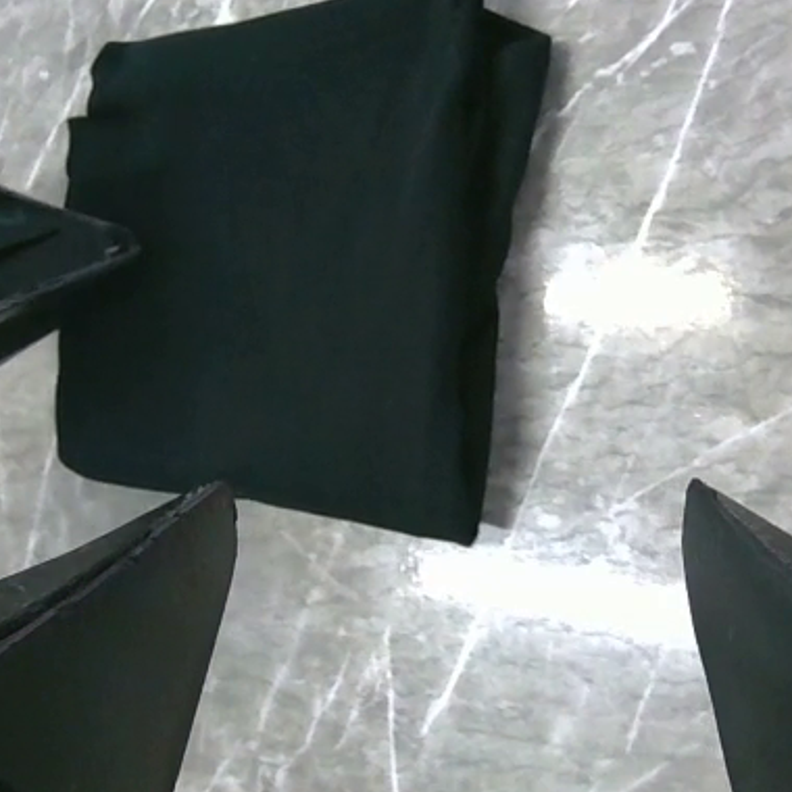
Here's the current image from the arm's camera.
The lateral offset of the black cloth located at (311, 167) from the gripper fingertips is 7.3 centimeters to the left.
